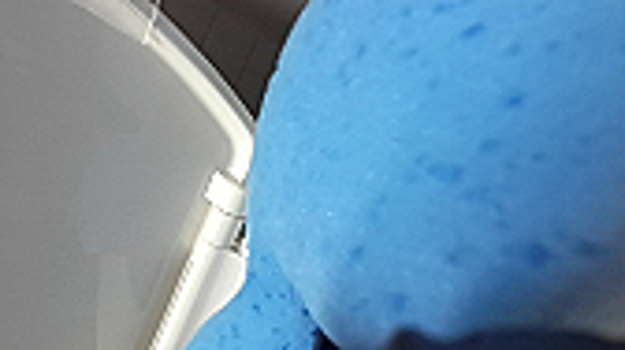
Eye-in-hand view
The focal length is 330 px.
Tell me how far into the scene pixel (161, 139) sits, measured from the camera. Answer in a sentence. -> The range from the camera to pixel (161, 139) is 196 mm.
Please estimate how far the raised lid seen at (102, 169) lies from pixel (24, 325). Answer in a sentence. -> The segment joining the raised lid seen at (102, 169) and pixel (24, 325) has a length of 103 mm.
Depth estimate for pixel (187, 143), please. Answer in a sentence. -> From the look of it, pixel (187, 143) is 201 mm from the camera.
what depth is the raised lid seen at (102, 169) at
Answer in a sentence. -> The estimated depth of the raised lid seen at (102, 169) from the camera is 188 mm.
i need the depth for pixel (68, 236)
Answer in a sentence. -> From the lens, pixel (68, 236) is about 188 mm away.
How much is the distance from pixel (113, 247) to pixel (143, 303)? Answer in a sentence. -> The 3D distance between pixel (113, 247) and pixel (143, 303) comes to 46 mm.
